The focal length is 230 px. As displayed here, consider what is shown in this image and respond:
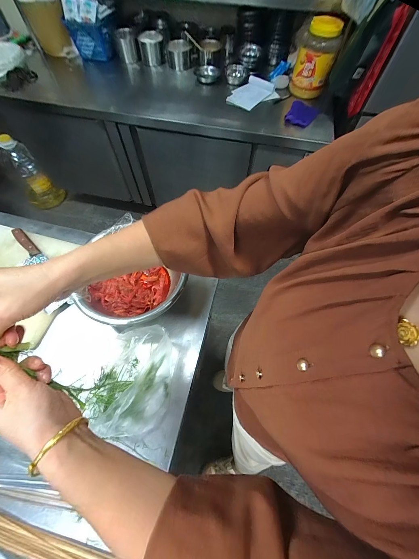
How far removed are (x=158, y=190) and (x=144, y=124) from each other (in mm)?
404

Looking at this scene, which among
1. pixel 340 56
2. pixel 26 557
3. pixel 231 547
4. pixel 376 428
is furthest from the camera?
pixel 340 56

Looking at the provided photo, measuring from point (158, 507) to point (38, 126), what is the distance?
178.5 cm

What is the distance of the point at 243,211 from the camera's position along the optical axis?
292 millimetres

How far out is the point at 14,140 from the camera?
4.679 ft

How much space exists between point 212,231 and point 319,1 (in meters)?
1.424

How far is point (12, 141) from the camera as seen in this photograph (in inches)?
56.45

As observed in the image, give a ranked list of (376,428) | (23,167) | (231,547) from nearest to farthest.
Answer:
(376,428)
(231,547)
(23,167)

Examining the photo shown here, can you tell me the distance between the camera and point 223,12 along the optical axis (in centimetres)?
124.1

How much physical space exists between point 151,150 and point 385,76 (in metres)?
1.041

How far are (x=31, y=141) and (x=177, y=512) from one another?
190.3cm

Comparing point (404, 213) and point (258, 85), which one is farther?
point (258, 85)

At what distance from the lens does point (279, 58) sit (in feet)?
4.476

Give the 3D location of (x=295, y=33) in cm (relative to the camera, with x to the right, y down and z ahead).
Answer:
(47.6, -135.7, 125.5)

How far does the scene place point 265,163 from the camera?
1.094 metres

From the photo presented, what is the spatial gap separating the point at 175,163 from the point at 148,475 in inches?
51.36

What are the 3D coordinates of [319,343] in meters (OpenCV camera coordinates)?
(0.105, 0.061, 0.217)

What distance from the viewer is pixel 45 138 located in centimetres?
135.3

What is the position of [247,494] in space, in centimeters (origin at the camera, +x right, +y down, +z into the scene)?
(3.9, 22.0, 23.3)

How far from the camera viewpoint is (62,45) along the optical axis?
1.313 metres

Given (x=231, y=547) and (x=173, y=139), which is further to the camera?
(x=173, y=139)

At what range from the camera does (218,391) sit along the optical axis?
47.16 inches

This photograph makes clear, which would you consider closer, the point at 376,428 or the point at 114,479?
the point at 376,428
